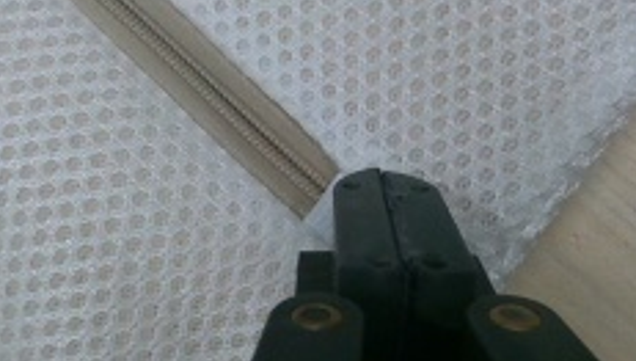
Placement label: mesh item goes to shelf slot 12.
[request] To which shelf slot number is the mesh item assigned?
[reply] The mesh item is assigned to shelf slot 12.
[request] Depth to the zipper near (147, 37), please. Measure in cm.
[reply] 12 centimeters
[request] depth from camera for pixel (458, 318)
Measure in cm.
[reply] 7 centimeters
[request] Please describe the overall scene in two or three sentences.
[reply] A white mesh fabric item with a beige zipper lies on a light wood-toned surface. A black gripper extends into view from the bottom of the image, with its closed jaws over the fabric near the end of the zipper.
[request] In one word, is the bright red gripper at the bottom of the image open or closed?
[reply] Closed, although the gripper is black rather than red.
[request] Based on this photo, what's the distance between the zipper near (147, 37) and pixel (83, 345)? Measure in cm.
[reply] 6 centimeters
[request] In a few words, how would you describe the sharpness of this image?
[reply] Soft and slightly blurry.
